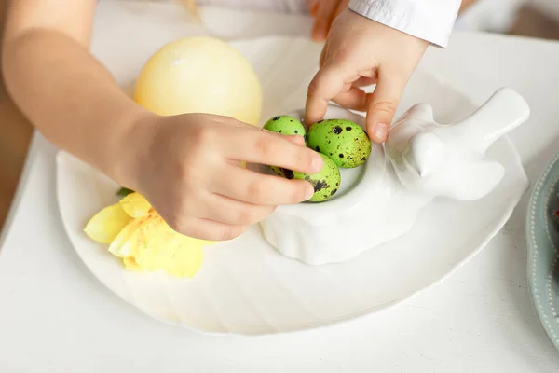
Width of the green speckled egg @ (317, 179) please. 2 cm
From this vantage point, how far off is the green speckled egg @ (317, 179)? 38 cm
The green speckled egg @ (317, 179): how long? 3 cm
